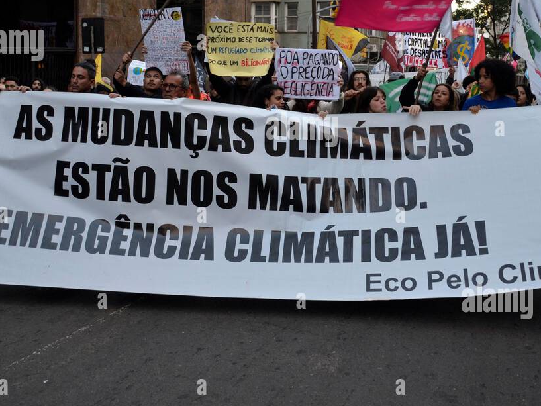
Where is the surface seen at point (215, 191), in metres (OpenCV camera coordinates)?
(-0.44, -0.09, 5.31)

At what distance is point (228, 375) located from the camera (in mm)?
3941

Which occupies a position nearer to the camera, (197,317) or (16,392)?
(16,392)

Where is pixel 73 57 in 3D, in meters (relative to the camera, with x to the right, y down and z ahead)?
(-4.77, -3.53, 15.95)

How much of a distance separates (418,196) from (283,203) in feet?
3.50

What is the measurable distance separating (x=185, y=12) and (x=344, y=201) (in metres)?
17.2

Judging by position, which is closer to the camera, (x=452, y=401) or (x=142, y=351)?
(x=452, y=401)

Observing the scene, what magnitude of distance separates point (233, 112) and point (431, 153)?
1.64 meters

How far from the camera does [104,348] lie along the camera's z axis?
4362 millimetres

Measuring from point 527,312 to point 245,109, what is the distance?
2.72 metres

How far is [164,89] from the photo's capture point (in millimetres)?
6463

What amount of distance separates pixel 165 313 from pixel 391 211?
1.87 metres

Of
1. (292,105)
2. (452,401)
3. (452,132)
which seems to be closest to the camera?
(452,401)

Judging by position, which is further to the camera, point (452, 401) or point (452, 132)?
point (452, 132)

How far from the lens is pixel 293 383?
12.6ft

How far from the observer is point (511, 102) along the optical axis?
5.56 meters

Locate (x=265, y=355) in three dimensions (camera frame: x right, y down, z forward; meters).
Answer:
(-0.03, 0.96, 4.21)

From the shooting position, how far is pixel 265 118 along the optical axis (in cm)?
533

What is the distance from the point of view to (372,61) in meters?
43.1

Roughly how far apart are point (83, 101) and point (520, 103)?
590 cm

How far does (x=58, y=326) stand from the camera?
4765 mm

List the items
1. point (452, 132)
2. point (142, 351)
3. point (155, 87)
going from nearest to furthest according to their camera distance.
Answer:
point (142, 351)
point (452, 132)
point (155, 87)

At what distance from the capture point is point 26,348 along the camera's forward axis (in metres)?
4.39
